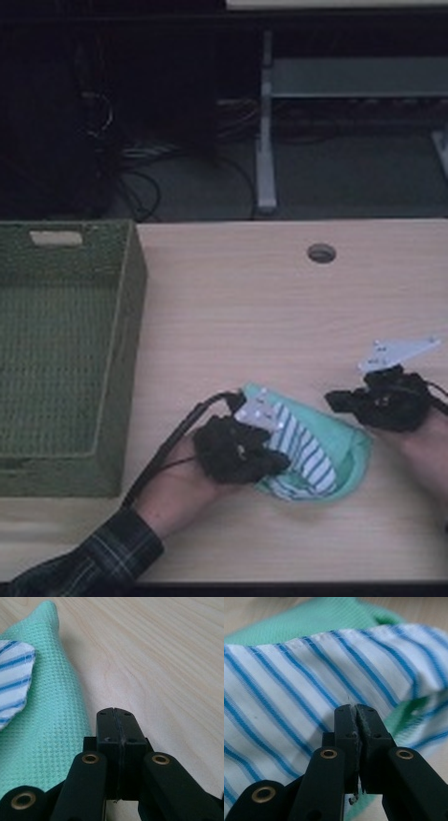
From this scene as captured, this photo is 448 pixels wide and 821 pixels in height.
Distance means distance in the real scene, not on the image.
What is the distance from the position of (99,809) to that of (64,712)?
5.5 cm

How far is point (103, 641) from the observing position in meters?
0.179

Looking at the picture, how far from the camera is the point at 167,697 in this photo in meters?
0.151

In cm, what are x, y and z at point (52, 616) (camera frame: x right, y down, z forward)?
(-4.2, -6.5, 14.2)

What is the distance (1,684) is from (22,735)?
0.101ft

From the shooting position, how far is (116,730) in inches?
3.20

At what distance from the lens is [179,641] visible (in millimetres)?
178

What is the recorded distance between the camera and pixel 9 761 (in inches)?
3.57

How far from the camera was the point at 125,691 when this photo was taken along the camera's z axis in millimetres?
154

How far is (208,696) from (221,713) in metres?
0.015

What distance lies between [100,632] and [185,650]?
2.84 inches

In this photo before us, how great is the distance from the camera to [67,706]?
9.8 cm

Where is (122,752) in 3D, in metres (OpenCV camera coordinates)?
(0.003, 0.015, 0.074)

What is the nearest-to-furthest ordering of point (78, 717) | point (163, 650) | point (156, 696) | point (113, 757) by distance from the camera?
point (113, 757) < point (78, 717) < point (156, 696) < point (163, 650)

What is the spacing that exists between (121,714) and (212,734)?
0.074 meters

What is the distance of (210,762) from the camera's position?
0.129 m

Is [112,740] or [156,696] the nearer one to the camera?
[112,740]

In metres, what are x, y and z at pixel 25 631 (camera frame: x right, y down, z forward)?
(-0.059, -0.052, 0.136)

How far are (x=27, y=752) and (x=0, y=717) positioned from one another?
20 millimetres

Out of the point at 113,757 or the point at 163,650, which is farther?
the point at 163,650

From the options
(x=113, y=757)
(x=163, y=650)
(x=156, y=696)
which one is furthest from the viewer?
(x=163, y=650)

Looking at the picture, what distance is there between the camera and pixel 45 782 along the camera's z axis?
0.086 metres
